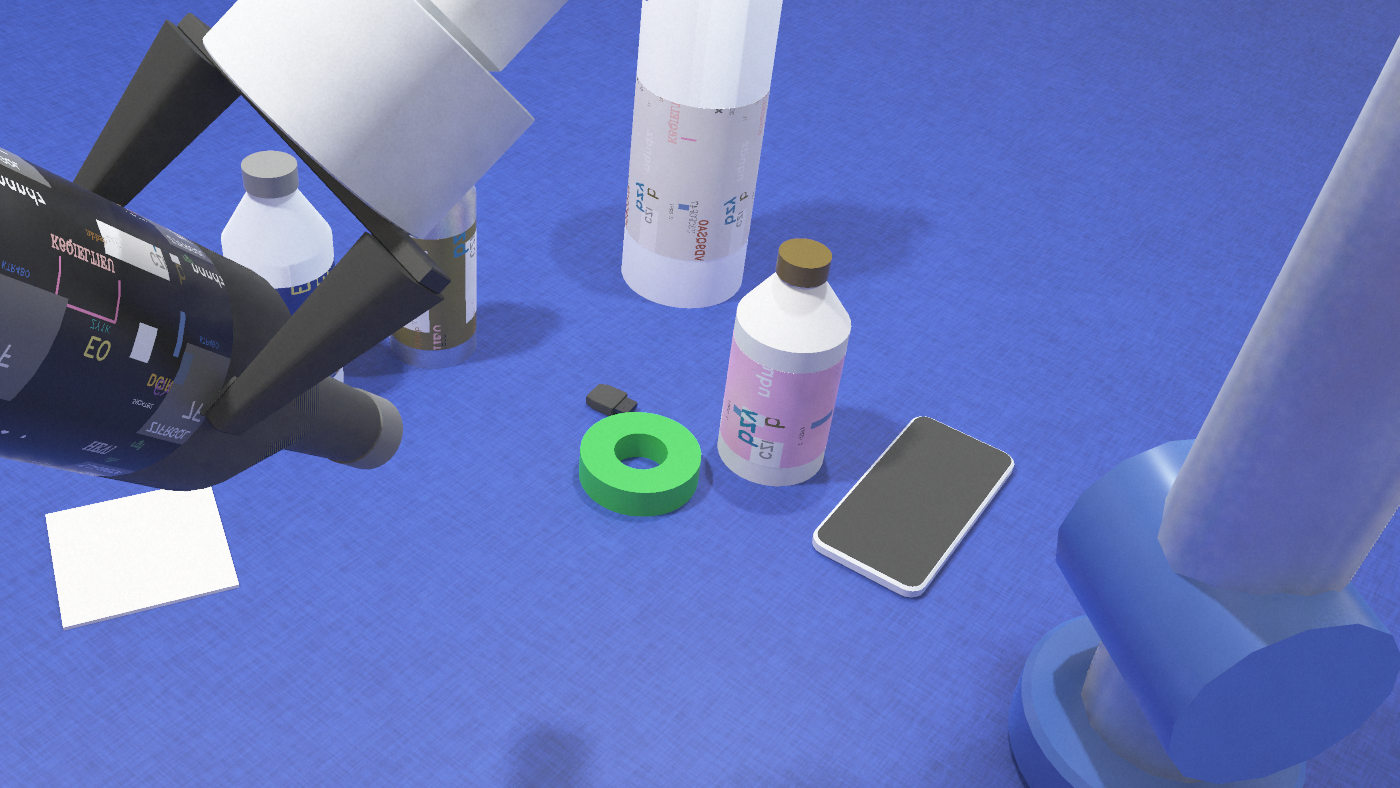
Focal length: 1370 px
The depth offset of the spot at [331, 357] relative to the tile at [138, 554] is -34.7 cm.
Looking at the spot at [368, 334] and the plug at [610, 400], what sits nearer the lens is the spot at [368, 334].
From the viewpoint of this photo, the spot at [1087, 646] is 70.6 cm away.
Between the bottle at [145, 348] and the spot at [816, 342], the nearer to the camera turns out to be the bottle at [145, 348].
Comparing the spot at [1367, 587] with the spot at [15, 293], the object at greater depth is the spot at [1367, 587].
